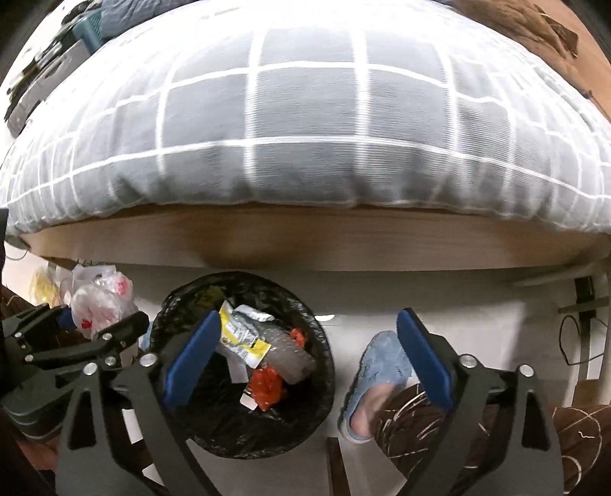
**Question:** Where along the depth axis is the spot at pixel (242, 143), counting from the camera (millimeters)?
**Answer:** Approx. 93 mm

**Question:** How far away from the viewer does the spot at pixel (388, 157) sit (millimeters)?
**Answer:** Approx. 95 mm

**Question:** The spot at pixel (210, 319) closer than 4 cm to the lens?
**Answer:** No

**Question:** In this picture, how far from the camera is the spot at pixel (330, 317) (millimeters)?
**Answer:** Approx. 521 mm

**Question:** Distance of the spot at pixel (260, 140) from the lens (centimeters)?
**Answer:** Approx. 9.3 cm

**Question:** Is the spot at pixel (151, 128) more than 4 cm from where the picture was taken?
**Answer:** Yes

